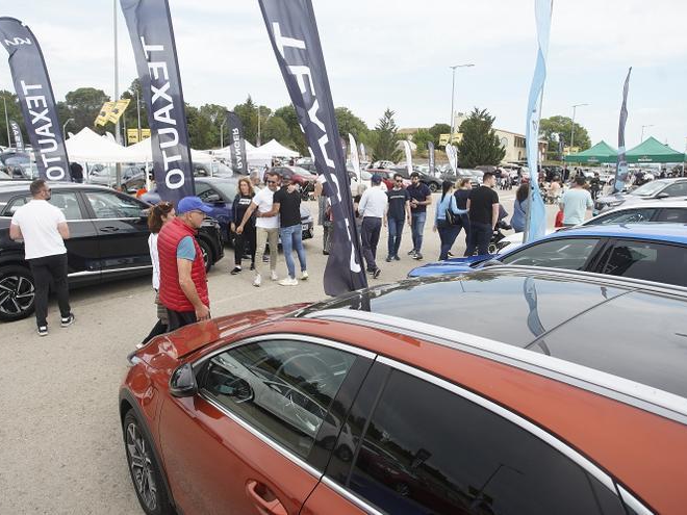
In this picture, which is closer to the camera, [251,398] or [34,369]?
[251,398]

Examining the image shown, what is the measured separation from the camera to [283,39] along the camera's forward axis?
14.3 ft

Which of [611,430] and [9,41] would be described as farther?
[9,41]

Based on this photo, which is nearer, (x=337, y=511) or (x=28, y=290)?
(x=337, y=511)

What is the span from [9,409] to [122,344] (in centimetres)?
140

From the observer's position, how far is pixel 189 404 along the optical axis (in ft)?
7.42

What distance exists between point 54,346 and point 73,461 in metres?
2.31

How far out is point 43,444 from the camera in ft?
11.0

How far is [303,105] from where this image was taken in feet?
14.5

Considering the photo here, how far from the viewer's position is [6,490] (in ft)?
9.51

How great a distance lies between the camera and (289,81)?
4375 mm

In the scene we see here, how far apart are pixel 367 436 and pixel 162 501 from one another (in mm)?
1620

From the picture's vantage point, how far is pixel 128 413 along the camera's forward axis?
2.84 meters

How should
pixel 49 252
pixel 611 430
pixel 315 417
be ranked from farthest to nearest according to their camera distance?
pixel 49 252 > pixel 315 417 > pixel 611 430

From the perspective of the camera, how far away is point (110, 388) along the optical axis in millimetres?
4176

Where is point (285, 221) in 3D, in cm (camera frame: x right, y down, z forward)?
(-93, -58, 749)

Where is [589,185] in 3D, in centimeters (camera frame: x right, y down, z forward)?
(1240, -363, 2427)

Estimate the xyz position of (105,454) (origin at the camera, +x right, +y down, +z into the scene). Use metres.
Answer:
(-1.69, 1.39, 3.28)

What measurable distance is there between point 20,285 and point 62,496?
3950 millimetres

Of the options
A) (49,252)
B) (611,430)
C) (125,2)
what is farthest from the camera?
(125,2)

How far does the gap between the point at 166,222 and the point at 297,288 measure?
3220 mm

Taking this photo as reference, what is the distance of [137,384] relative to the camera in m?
2.75

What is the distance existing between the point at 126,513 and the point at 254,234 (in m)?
6.37
